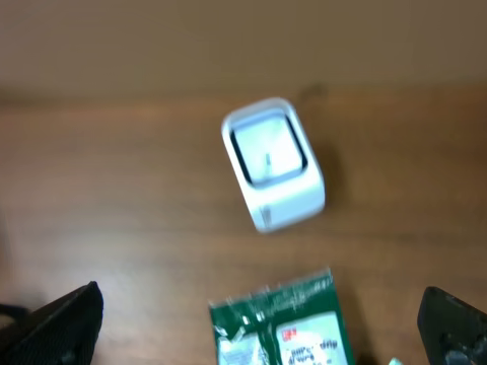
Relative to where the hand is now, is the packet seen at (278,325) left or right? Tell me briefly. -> Looks like right.
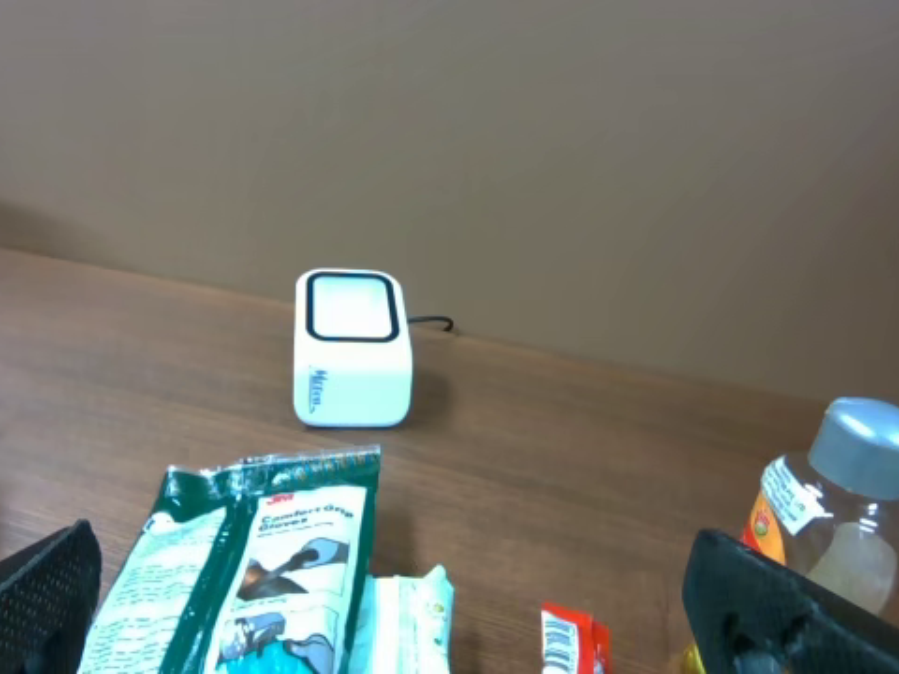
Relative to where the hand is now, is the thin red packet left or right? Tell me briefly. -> Looks like right.
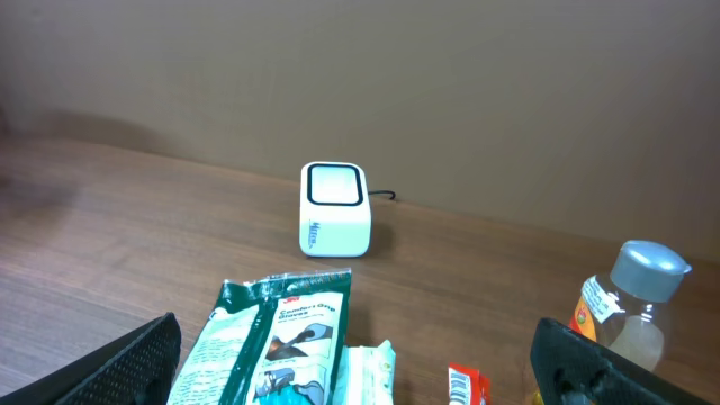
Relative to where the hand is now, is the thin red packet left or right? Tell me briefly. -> Looks like right.
